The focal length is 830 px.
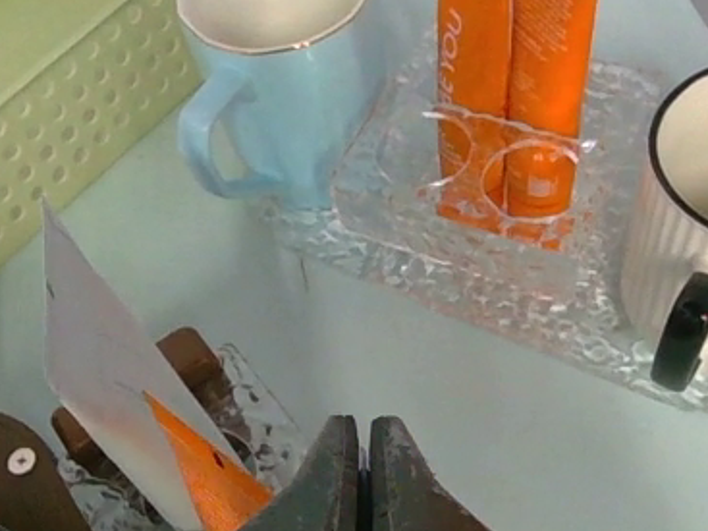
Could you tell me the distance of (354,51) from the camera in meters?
0.336

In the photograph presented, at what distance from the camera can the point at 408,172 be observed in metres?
0.349

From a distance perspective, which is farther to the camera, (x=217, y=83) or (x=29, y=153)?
(x=29, y=153)

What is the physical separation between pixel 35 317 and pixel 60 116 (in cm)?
9.8

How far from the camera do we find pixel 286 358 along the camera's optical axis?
374mm

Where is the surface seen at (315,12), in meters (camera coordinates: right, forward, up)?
(-0.017, 0.379, 0.111)

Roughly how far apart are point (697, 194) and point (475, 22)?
108mm

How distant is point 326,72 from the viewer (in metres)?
0.334

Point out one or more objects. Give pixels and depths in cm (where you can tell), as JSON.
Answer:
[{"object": "glass dish", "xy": [510, 286]}, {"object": "white tube", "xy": [101, 346], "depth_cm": 18.1}, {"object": "light blue mug", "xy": [286, 35]}]

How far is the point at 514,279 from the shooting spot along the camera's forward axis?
0.361m

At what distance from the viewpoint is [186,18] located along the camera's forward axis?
0.338 m

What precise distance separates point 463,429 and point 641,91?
0.494ft

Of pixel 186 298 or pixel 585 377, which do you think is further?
pixel 186 298

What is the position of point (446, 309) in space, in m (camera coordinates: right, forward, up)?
(0.042, 0.377, -0.021)

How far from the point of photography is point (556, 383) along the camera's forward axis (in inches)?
13.77

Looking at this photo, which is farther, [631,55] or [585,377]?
[631,55]

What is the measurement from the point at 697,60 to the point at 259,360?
11.17 inches

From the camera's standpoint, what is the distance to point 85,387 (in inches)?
6.77
